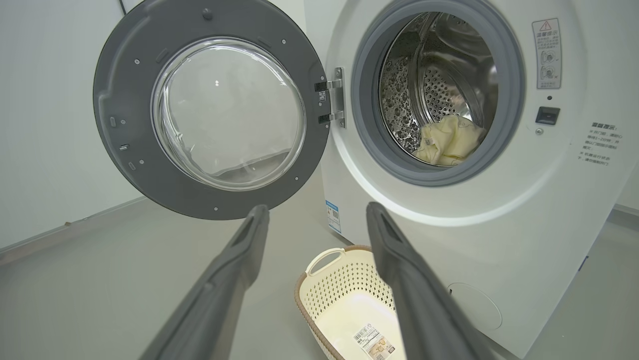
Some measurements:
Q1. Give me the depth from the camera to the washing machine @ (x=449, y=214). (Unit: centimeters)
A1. 45.9 cm

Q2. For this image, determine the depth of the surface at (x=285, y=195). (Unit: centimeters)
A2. 58.9 cm

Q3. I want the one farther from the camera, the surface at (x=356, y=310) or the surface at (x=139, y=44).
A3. The surface at (x=356, y=310)

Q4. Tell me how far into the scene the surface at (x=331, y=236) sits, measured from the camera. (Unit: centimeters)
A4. 82.7 cm

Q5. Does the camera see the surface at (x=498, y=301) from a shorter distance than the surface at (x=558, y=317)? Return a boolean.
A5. True

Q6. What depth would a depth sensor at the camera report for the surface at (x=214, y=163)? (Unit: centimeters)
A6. 47.3 cm

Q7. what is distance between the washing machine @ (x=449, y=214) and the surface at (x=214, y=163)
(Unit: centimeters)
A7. 45.3 cm

